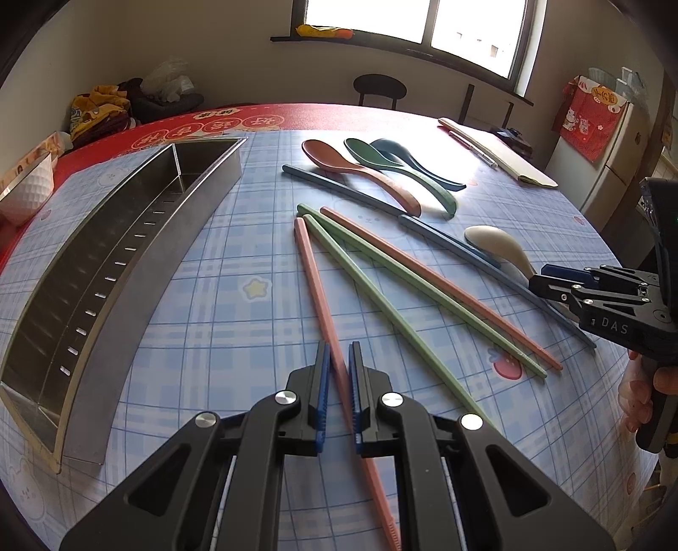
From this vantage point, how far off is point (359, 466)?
around 0.096 metres
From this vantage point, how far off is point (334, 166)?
around 0.239 metres
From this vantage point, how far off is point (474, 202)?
around 0.258 metres
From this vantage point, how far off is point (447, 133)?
around 0.443 metres
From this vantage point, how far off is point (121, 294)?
around 0.094 metres
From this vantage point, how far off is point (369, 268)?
around 0.173 metres
